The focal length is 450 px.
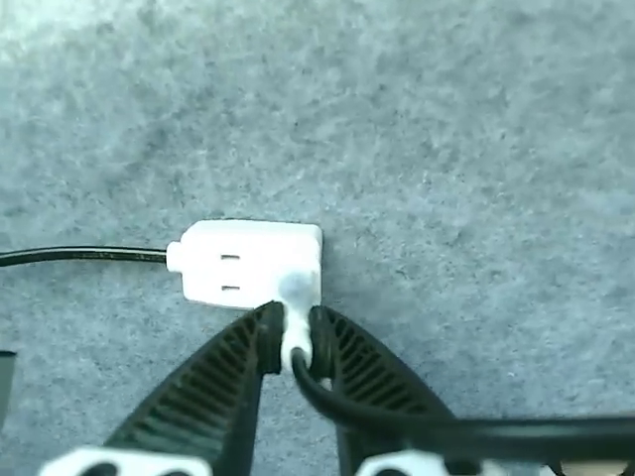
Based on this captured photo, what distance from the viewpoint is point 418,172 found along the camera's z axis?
0.157 m

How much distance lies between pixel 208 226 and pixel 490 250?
0.343 feet

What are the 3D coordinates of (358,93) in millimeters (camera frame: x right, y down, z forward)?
(10, -48, 148)

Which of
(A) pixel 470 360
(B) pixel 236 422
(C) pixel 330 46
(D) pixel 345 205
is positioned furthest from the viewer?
(A) pixel 470 360

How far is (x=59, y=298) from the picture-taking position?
0.185 metres

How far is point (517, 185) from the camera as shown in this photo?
15.7 cm

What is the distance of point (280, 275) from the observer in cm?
15.3

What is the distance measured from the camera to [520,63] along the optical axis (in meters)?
0.142

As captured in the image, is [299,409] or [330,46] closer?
[330,46]

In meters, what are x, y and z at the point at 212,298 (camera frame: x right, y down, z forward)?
(-0.043, 0.022, 0.168)

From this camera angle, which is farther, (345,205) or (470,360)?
(470,360)

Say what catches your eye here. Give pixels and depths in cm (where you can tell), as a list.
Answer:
- white outlet block (249, 260): 15.8 cm
- small white plug (295, 298)
- black cord (80, 256)

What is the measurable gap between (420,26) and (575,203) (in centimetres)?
8.2

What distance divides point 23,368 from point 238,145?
146mm

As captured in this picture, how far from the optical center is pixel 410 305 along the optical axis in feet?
0.583

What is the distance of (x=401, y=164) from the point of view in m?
0.156

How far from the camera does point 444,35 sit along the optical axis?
0.459 feet

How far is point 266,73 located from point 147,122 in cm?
4.5
